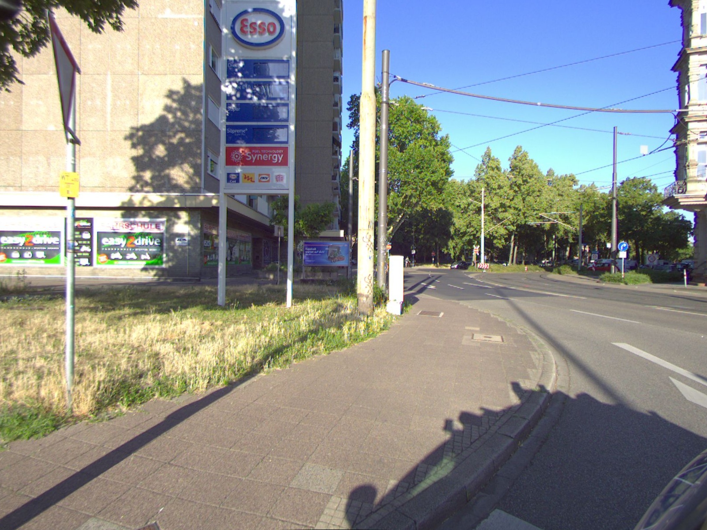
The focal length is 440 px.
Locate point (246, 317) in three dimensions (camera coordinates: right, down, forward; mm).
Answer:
(-1984, 936, 8081)

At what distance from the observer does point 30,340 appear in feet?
18.4

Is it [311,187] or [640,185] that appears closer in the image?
[311,187]

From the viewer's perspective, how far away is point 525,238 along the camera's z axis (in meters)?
78.6

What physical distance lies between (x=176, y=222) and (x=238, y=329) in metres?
16.9

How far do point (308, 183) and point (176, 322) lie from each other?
4058cm

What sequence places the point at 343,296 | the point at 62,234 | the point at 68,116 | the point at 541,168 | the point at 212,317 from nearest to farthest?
the point at 68,116 → the point at 212,317 → the point at 343,296 → the point at 62,234 → the point at 541,168

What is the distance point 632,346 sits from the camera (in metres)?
7.73

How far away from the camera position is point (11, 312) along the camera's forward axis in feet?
25.9

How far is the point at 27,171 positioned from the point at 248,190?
18312 millimetres

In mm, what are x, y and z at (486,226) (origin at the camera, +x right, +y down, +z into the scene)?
(17712, -4986, 59466)

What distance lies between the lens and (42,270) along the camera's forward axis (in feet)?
71.2

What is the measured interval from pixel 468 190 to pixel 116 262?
50.7 metres

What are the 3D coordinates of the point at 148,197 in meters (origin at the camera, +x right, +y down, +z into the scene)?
(-10.15, -3.22, 21.26)

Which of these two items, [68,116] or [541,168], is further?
[541,168]

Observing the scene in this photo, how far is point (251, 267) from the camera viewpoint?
3335 centimetres

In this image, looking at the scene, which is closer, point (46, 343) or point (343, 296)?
point (46, 343)

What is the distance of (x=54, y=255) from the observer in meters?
21.7

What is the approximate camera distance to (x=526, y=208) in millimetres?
61728

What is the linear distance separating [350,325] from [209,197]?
15924 millimetres

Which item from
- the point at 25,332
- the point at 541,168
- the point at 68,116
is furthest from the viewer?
the point at 541,168

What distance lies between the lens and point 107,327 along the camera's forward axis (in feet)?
21.7

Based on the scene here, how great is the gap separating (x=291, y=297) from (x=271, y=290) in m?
1.84
